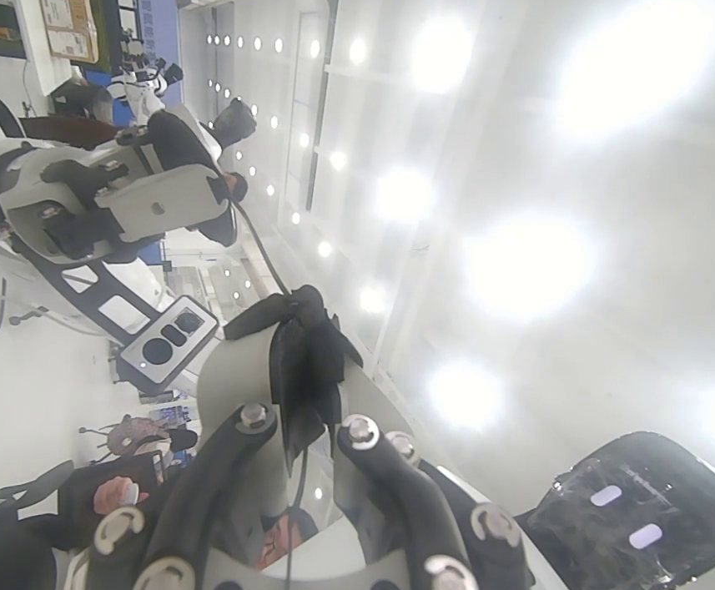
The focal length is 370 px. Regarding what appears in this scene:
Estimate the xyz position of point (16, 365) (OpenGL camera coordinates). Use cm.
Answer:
(-213.2, -44.1, -205.0)

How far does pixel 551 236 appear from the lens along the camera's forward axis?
368.9 cm

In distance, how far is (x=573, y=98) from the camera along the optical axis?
11.608 feet

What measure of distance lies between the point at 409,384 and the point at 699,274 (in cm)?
309.2

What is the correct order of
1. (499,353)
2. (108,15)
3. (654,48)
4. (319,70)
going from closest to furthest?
(108,15) < (654,48) < (499,353) < (319,70)

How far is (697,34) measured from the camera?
296.6cm

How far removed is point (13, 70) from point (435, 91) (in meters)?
3.96

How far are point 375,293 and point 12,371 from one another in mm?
4267

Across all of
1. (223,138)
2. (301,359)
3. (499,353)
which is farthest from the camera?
(499,353)

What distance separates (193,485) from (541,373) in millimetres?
4204

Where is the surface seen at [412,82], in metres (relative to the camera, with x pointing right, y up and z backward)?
(0.598, 2.470, -4.851)

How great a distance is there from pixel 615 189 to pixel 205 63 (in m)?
6.99

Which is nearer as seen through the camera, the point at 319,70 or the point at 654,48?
the point at 654,48

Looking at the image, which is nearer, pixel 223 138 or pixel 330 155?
pixel 223 138

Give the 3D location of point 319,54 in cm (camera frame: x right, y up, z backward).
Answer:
(-64.9, 357.3, -606.9)

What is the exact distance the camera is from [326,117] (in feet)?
20.07

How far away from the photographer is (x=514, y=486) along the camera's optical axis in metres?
4.02

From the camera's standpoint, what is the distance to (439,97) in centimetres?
458.0

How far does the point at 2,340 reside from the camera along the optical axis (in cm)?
194.0

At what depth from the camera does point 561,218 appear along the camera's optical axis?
11.877 ft

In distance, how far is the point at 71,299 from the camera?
8.45 inches

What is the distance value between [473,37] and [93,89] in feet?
11.92

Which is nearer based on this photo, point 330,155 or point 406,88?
point 406,88
